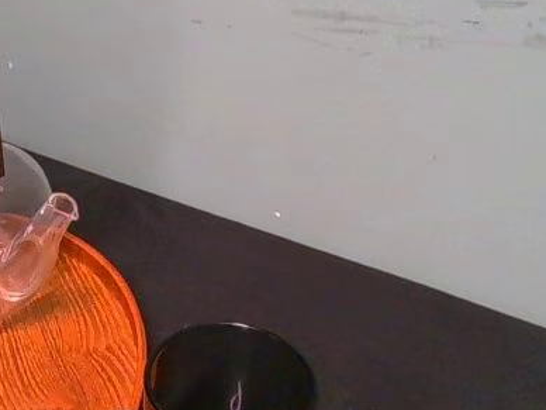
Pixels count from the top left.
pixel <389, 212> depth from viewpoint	0.400 meters
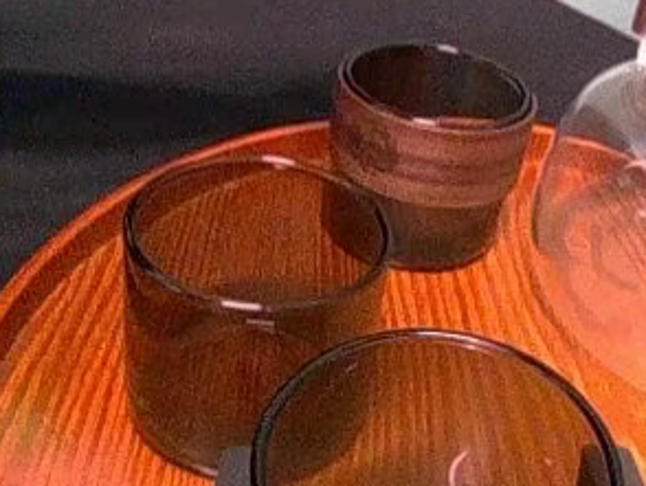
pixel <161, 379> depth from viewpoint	0.218 meters
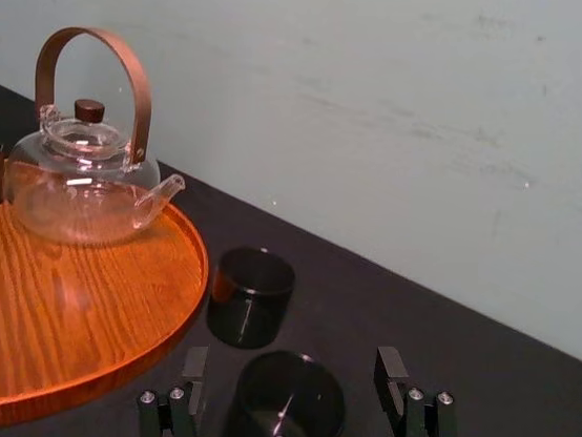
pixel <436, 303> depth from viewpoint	0.476 meters
